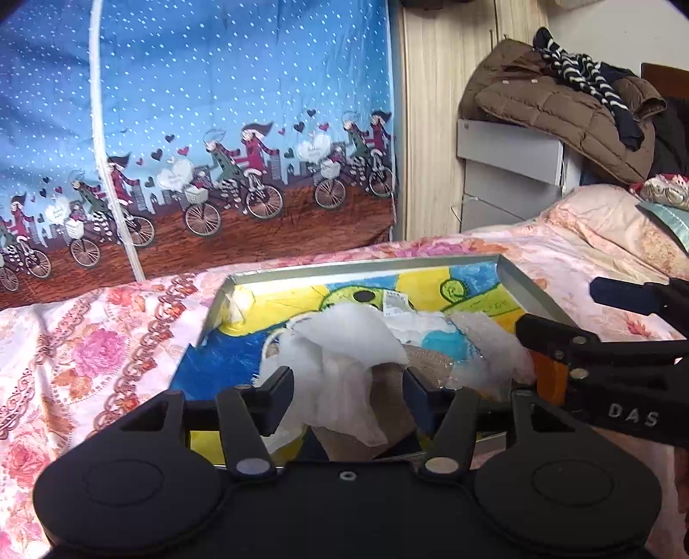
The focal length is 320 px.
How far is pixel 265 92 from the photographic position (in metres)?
0.765

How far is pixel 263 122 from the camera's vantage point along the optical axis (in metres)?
0.806

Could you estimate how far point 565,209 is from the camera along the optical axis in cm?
61.6

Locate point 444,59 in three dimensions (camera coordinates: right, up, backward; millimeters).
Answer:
(323, 792, -831)

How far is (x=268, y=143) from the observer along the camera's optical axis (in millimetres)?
840

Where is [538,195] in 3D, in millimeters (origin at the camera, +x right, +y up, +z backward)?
(538, 284, -767)

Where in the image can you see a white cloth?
(345, 344)

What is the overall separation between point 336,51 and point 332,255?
0.717 meters

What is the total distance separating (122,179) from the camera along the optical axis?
72.0 centimetres

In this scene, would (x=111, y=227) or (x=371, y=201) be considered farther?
(x=371, y=201)

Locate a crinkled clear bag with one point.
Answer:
(487, 344)

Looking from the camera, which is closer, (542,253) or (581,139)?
(542,253)

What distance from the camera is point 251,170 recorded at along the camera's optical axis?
859 mm

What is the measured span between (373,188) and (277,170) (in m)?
0.329

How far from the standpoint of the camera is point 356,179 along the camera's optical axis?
3.263ft

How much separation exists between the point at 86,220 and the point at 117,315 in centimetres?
62.1

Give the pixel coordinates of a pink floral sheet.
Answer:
(95, 344)

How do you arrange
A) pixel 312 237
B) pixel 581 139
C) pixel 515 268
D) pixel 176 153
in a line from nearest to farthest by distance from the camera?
pixel 515 268
pixel 581 139
pixel 176 153
pixel 312 237

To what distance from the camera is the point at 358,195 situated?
1.026 m

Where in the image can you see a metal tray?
(534, 297)

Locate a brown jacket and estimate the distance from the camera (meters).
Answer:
[560, 108], 0.589 meters

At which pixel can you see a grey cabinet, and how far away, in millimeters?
(508,172), 850 millimeters

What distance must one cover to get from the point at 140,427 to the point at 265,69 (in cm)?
96.6
